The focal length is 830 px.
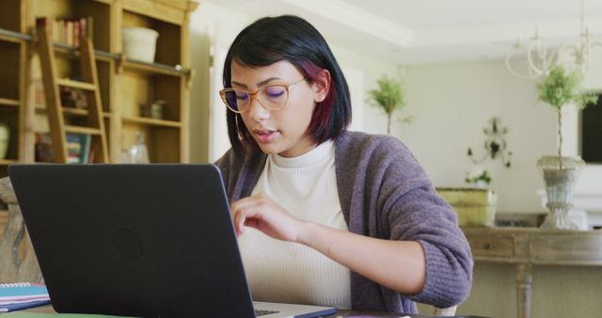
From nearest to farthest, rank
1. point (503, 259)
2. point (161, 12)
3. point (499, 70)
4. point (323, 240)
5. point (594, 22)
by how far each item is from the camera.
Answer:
point (323, 240) → point (503, 259) → point (161, 12) → point (594, 22) → point (499, 70)

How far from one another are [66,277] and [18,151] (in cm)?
364

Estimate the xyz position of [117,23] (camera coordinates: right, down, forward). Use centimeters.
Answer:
(-116, -85, 522)

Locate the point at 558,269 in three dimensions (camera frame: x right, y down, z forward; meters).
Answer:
(1.06, 0.45, 3.41)

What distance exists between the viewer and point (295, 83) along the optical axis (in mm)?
1482

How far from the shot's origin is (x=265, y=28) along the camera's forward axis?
1.49 metres

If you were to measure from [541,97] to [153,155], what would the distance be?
3000 mm

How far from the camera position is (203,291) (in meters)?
1.05

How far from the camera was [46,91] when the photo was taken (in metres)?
4.58

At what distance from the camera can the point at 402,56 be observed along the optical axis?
9297 millimetres

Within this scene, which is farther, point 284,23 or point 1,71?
point 1,71

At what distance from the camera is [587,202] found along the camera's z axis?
8375mm

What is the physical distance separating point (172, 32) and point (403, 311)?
4.64 metres

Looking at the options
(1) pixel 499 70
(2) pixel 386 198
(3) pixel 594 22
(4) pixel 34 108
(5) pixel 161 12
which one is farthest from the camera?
(1) pixel 499 70

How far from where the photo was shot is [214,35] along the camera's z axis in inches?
245

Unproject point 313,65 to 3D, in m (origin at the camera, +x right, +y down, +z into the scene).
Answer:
(0.02, -0.17, 1.51)

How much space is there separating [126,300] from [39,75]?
3.99m

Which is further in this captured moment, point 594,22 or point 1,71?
point 594,22

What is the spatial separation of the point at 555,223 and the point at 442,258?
2.30 meters

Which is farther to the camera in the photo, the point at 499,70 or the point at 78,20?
the point at 499,70

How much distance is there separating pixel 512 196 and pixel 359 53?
2357mm

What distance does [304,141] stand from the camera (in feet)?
5.36

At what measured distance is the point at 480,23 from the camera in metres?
8.22
